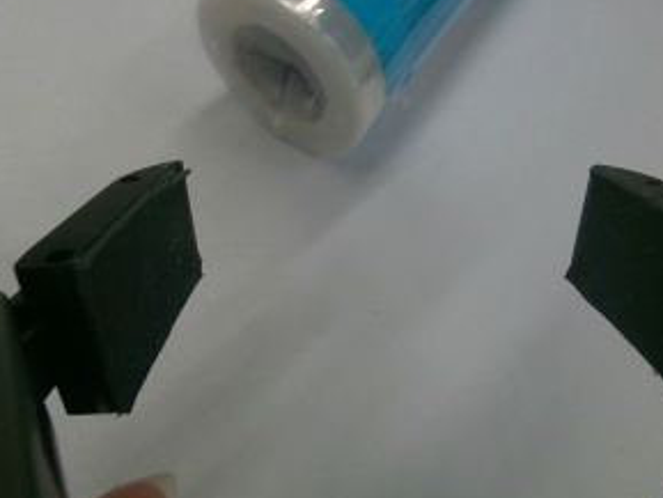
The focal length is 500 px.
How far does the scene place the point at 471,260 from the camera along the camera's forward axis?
163 mm

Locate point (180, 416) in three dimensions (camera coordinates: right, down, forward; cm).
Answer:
(-4.1, 4.5, 13.7)

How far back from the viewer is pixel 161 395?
138 millimetres

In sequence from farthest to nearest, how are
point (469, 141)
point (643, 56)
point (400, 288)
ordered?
point (643, 56) > point (469, 141) > point (400, 288)

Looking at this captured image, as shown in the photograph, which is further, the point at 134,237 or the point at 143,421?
the point at 143,421

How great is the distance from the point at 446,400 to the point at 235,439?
61 millimetres

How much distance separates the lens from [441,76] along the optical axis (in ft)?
0.62

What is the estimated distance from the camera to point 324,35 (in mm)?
125

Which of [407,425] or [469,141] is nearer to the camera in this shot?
[407,425]

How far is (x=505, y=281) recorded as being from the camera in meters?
0.16

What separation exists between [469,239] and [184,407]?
0.10 metres

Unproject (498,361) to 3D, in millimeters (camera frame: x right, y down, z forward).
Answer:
(52, 35, 152)

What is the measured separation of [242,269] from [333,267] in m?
0.03

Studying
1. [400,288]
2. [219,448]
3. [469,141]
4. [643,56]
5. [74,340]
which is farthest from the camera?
[643,56]

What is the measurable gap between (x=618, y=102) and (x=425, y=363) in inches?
5.39

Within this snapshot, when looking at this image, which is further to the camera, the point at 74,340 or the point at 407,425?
the point at 407,425

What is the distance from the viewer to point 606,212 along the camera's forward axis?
3.59 inches

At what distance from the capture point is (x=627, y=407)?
5.98 inches

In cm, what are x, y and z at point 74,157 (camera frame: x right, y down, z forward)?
(-8.0, -2.9, 15.9)

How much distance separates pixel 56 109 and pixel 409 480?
0.16 m

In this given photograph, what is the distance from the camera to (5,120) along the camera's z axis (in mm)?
161

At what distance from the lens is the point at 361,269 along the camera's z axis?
0.517 feet

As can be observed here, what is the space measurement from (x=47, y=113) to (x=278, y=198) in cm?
7.9
